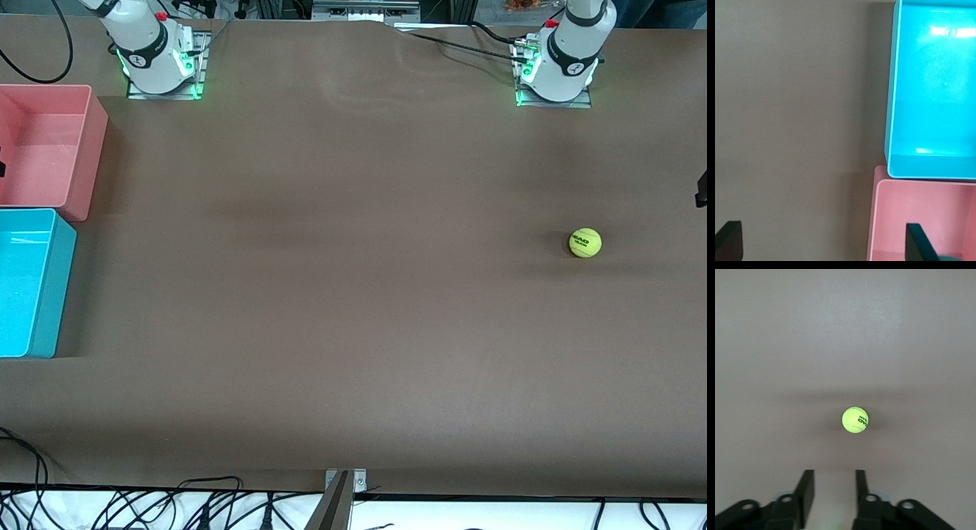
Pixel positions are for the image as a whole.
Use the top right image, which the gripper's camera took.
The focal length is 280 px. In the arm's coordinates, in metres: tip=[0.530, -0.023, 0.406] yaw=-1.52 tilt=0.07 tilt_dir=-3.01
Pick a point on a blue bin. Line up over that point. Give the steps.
Blue bin: pixel (894, 98)
Where the gripper would land: (836, 119)
Offset right in the image ≈ 0.097 m
Offset up in the image ≈ 0.050 m
Image right, in the arm's axes = (cos(yaw), sin(yaw)) = (cos(-1.52), sin(-1.52)) = (0.051, -0.999)
Image up, in the arm's axes = (-sin(yaw), cos(yaw)) = (0.999, 0.051)
Move = offset right · image right + offset up · image up = 0.097 · (0.051, -0.999) + 0.050 · (0.999, 0.051) = (0.055, -0.094) m
New position = tip + move = (0.530, -0.023) + (0.055, -0.094) = (0.585, -0.117) m
Length of the move = √(0.055² + (-0.094)²) = 0.109 m
Lined up to begin with (within 0.02 m)? 0.109 ≥ 0.02, so no
